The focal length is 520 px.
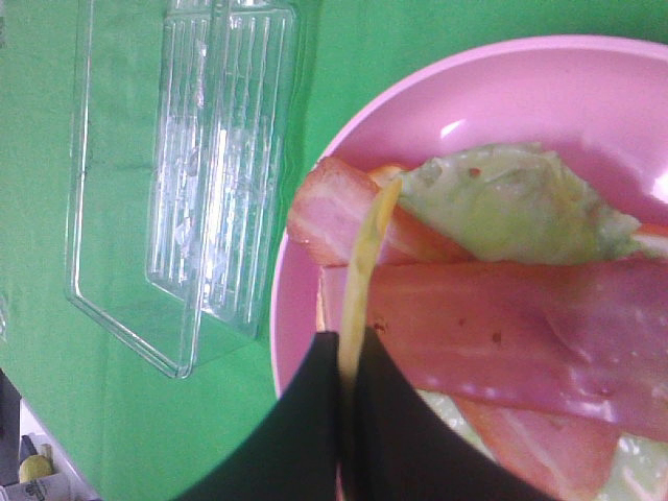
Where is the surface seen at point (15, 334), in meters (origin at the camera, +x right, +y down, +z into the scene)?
(-0.330, 0.107, 0.547)

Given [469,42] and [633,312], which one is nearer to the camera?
[633,312]

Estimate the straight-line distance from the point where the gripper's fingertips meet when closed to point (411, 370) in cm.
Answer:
5.8

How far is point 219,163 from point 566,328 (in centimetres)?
20.6

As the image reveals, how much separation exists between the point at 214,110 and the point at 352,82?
0.097 meters

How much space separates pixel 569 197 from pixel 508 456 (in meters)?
0.078

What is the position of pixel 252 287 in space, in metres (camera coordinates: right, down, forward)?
(-0.044, 0.030, 0.279)

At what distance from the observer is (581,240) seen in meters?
0.142

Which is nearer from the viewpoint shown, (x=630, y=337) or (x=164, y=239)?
(x=630, y=337)

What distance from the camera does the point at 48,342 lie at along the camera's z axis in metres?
0.486

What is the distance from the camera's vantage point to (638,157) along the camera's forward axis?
153 mm

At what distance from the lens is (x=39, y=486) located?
1002mm

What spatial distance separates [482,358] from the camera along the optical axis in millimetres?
157

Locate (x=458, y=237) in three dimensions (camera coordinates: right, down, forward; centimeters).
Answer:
(4.0, 0.2, 16.6)

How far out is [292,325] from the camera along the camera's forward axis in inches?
8.79

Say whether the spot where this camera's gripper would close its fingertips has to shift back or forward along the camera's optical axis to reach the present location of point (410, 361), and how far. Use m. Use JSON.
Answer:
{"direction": "forward", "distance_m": 0.050}

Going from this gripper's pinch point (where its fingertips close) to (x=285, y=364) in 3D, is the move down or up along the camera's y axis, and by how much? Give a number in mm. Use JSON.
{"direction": "down", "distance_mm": 25}

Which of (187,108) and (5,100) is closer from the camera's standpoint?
(187,108)

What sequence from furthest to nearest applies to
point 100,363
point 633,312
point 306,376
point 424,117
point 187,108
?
point 100,363
point 187,108
point 424,117
point 633,312
point 306,376

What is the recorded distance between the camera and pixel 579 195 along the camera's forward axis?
143 mm

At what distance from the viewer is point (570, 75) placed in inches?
6.11

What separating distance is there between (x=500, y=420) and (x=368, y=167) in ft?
0.317

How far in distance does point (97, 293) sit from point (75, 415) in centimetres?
19.7

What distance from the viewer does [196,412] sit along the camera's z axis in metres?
0.325

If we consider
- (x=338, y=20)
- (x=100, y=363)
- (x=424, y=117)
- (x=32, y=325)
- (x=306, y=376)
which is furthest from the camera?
(x=32, y=325)

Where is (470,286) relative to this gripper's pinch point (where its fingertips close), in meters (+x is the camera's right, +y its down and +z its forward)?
(0.041, -0.015, 0.038)

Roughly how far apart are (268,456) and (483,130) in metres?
0.142
